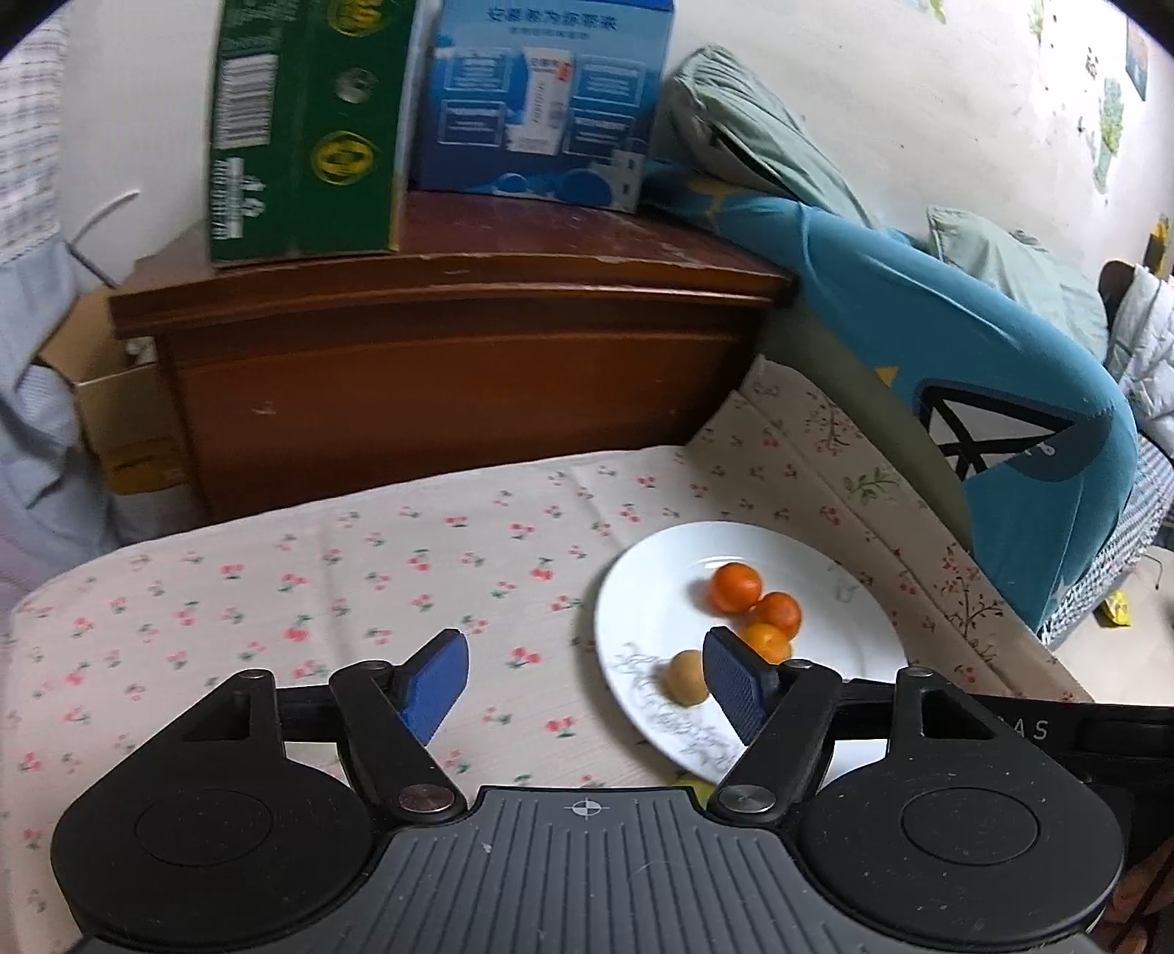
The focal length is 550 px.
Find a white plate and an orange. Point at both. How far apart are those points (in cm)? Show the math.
White plate: pixel (654, 610), depth ≈ 32.6 cm
Orange: pixel (735, 588), depth ≈ 32.4 cm
Gap across the image ≈ 5.2 cm
Depth gap = 32.6 - 32.4 = 0.2 cm
Total distance = √(gap across the image² + depth gap²) = √(5.2² + 0.2²) = 5.2 cm
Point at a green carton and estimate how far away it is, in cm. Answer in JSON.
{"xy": [312, 117], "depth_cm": 20.7}
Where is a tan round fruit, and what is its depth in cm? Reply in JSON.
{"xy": [682, 677], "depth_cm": 27.1}
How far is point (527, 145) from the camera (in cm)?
46.9
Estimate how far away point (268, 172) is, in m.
0.217
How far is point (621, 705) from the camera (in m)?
0.263
